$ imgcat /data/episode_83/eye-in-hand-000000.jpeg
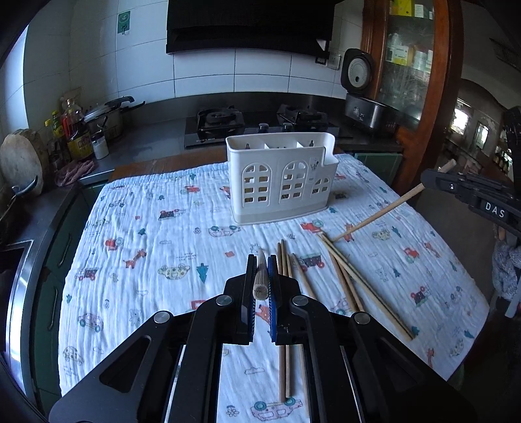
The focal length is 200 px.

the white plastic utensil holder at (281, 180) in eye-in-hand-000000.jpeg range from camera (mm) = 314
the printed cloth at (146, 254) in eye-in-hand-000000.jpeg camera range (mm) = 290
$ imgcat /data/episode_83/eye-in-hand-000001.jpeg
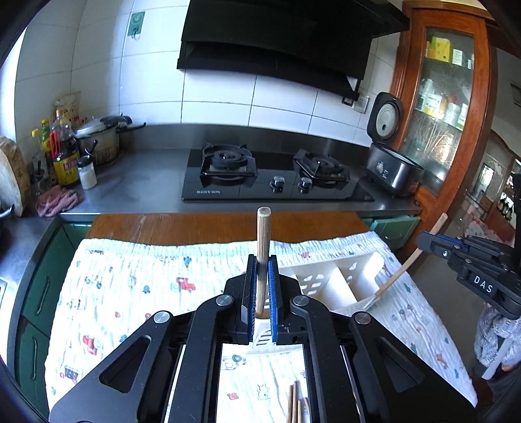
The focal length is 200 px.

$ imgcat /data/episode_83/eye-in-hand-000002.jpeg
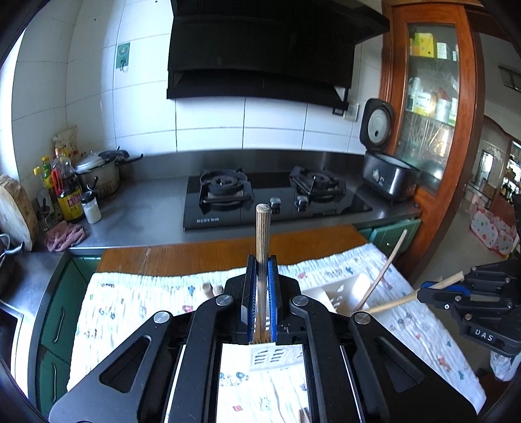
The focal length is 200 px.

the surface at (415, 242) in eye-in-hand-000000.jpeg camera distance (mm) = 330
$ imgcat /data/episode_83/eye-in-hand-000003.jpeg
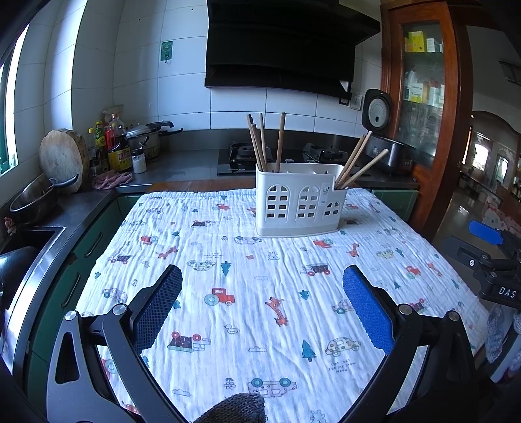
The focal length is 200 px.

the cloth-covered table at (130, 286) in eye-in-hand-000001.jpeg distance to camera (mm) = 281
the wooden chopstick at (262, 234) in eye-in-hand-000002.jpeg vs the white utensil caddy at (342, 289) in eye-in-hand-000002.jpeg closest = wooden chopstick
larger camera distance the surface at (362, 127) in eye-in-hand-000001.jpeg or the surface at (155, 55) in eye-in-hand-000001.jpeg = surface at (362, 127) in eye-in-hand-000001.jpeg
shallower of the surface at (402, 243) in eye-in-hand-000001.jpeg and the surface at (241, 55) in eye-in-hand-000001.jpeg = surface at (241, 55) in eye-in-hand-000001.jpeg
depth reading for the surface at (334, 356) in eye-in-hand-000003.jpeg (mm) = 196
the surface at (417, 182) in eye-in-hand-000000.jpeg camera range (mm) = 954
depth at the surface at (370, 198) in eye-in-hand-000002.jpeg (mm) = 875
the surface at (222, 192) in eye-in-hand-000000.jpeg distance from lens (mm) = 424
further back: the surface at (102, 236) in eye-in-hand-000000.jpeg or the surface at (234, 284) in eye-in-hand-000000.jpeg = surface at (102, 236) in eye-in-hand-000000.jpeg
